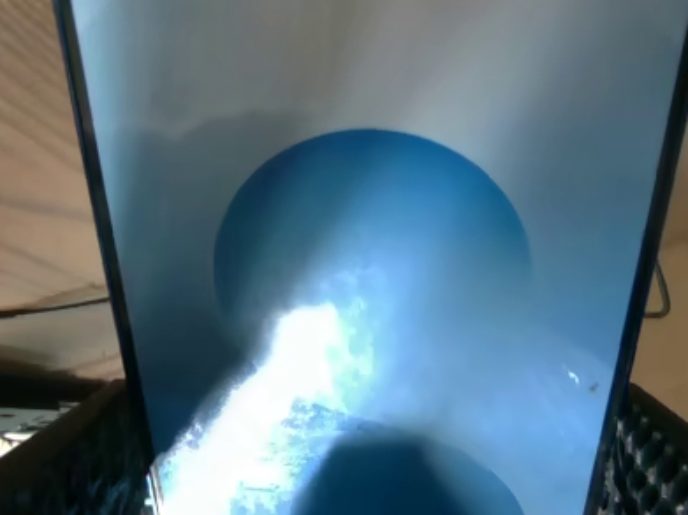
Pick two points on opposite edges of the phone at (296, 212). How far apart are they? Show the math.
Physical size ≈ 7.5 cm
Endpoints: (94, 212), (664, 212)
Size in pixels = 664 − 94 = 570 px
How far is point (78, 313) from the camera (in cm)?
39.4
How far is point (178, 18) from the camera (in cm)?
6.7
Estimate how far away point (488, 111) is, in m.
0.069
